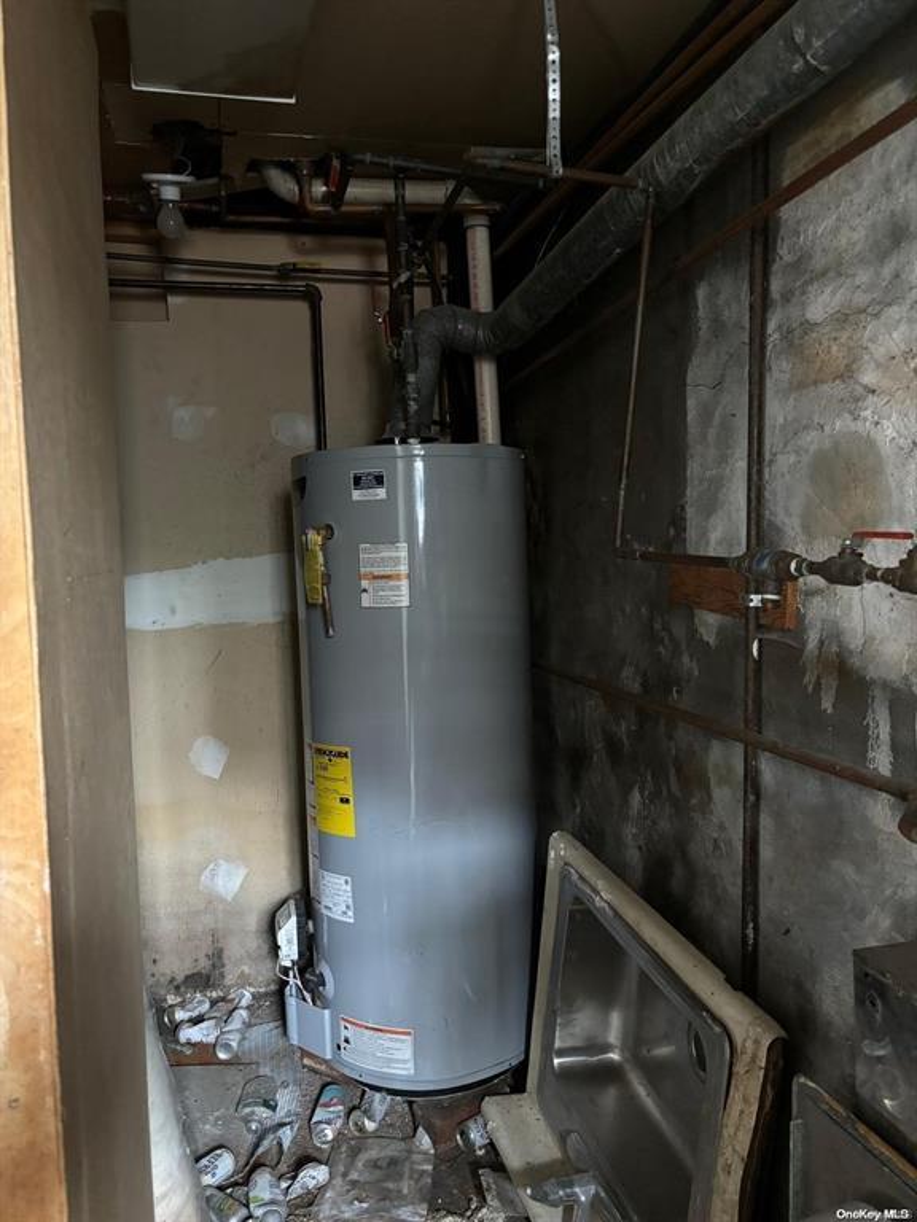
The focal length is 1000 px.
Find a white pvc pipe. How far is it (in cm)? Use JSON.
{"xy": [483, 303], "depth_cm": 283.6}
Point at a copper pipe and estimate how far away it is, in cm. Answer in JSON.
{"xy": [753, 544], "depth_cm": 192.7}
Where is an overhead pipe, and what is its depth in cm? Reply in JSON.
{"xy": [360, 193], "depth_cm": 276.9}
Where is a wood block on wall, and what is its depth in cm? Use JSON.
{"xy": [729, 595], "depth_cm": 199.8}
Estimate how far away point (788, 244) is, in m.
1.838
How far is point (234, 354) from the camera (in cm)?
316.4
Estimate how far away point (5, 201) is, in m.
1.283
